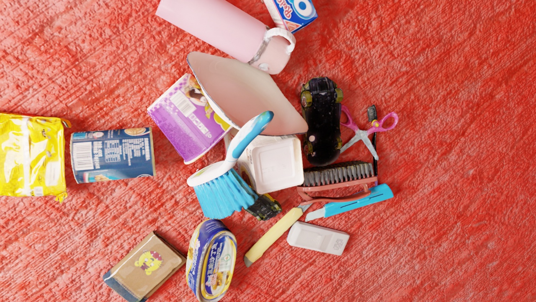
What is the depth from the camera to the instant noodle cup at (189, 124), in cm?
57.0
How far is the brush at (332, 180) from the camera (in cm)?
70.3
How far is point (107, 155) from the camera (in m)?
0.526
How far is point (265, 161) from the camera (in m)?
0.552
